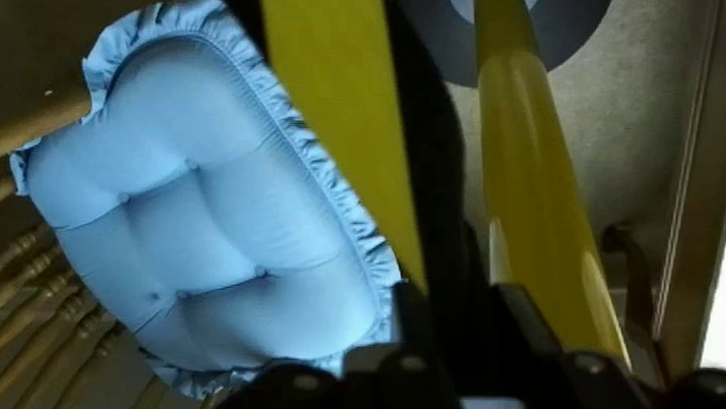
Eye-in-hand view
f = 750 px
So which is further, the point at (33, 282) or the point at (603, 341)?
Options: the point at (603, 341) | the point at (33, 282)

the point at (33, 282)

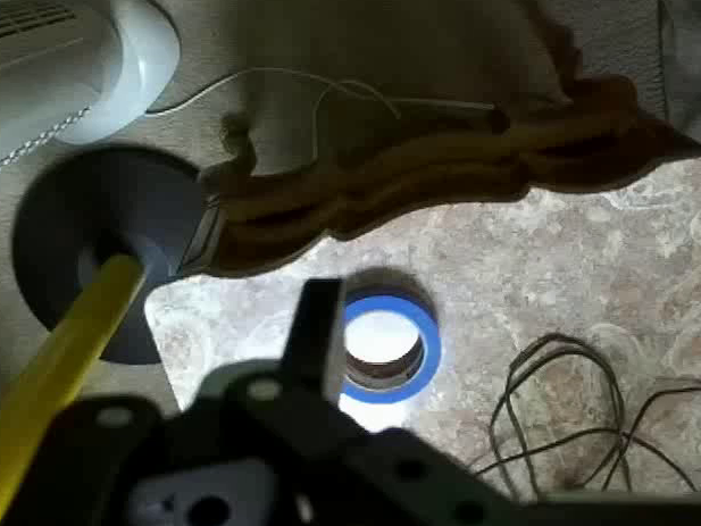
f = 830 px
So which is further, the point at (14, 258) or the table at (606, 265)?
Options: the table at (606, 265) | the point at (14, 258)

the point at (14, 258)

